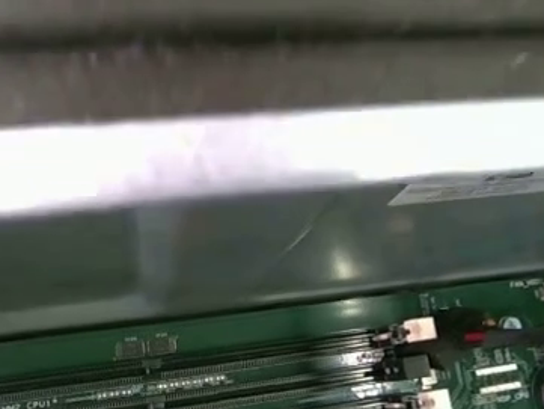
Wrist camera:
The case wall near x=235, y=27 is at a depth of 3.8 cm.
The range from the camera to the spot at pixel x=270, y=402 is 17.4 cm.
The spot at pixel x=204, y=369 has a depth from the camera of 17.4 cm.
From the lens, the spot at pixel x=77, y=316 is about 16.8 cm away.
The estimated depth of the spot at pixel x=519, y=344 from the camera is 19.2 cm.
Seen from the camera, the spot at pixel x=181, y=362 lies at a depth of 17.3 cm.
